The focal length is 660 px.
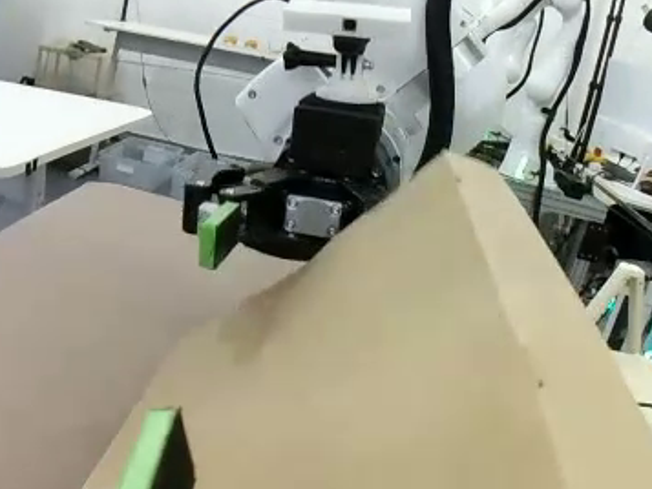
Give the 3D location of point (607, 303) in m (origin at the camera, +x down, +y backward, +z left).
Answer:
(0.113, -1.181, -0.534)

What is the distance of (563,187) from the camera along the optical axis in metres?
2.261

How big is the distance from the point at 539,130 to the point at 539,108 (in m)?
0.080

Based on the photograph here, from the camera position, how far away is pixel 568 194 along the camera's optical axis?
2233mm

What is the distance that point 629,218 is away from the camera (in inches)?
93.56

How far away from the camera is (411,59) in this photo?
415mm

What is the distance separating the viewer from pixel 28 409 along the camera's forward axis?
394mm

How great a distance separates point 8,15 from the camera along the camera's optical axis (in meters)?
3.783

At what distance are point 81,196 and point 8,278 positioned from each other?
0.799 ft

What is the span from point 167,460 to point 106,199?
26.92 inches

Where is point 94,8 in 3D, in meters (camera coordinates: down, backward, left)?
(-1.459, -3.750, 1.433)

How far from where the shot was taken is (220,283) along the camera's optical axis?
63.7 cm

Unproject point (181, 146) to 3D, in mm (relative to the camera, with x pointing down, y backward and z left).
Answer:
(-597, -3959, 882)

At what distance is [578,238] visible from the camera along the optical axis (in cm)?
231.9

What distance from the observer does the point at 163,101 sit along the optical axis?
378.4 centimetres

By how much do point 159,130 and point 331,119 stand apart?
12.078ft

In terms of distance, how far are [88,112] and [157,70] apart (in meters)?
2.676
